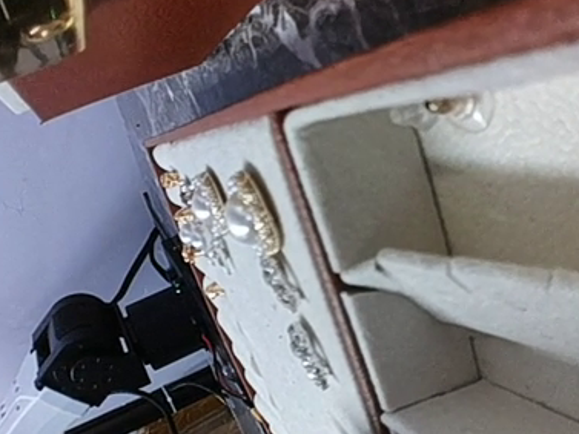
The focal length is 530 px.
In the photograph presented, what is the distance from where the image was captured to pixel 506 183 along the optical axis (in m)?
0.060

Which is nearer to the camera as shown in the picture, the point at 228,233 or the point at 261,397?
the point at 228,233

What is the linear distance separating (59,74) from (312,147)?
0.066 metres

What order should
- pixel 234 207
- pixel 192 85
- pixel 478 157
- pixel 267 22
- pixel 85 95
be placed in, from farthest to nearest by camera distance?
pixel 192 85 > pixel 85 95 > pixel 267 22 > pixel 234 207 > pixel 478 157

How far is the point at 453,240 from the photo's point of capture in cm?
7.6

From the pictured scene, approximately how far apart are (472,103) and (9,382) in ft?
2.361

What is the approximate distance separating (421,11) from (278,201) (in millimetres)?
35

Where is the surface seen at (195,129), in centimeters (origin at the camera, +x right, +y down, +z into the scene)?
(-2.1, -1.9, 11.6)

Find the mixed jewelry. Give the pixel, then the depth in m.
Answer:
(232,218), 0.090 m

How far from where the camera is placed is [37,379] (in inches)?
15.08

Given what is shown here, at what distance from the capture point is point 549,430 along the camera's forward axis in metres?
0.063

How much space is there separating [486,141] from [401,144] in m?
0.014

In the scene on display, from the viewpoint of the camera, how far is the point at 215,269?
0.165 metres

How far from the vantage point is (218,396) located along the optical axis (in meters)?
0.809

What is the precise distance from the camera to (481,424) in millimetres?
69

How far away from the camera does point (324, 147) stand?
0.223ft

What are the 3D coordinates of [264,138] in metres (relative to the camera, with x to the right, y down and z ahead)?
(-0.004, -0.011, 0.075)

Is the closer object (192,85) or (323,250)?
(323,250)
